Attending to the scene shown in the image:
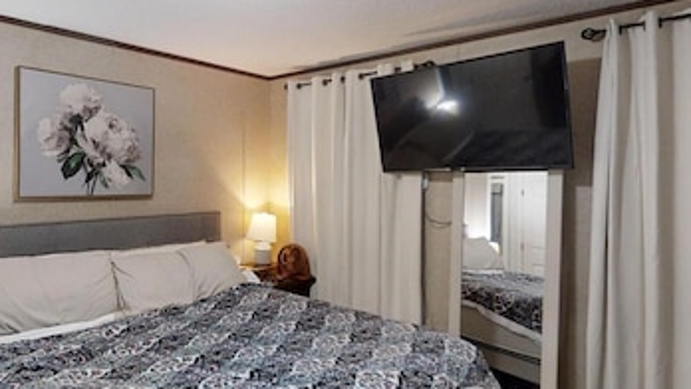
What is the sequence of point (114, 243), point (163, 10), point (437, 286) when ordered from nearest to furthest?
point (163, 10), point (114, 243), point (437, 286)

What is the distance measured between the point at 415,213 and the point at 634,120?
4.19 feet

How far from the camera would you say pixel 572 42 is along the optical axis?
3112 millimetres

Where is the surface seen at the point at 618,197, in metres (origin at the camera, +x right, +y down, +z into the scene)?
(1.37, 0.01, 2.94)

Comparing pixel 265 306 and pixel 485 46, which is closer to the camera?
pixel 265 306

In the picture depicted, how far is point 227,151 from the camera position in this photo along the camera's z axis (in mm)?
3954

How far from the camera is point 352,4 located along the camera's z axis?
2.65 metres

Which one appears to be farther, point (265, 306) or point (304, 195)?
point (304, 195)

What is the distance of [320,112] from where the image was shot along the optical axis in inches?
155

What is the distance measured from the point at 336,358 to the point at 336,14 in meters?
1.81

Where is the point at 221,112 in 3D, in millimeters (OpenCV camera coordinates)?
(-1025, -670, 3898)

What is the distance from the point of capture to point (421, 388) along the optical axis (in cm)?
196

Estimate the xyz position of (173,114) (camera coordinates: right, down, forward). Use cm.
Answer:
(-129, -60, 350)

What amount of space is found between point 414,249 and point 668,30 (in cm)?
177

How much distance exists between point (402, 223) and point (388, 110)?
2.56ft

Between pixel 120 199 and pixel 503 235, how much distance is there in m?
2.43

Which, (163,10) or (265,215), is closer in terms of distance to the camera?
(163,10)

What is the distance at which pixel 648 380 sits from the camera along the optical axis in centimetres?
283

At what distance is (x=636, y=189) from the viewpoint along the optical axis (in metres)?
2.88

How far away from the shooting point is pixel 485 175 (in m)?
3.25

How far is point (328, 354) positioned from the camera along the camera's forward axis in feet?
6.97

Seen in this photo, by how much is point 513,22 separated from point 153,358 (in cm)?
269

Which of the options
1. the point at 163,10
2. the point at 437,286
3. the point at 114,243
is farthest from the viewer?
the point at 437,286
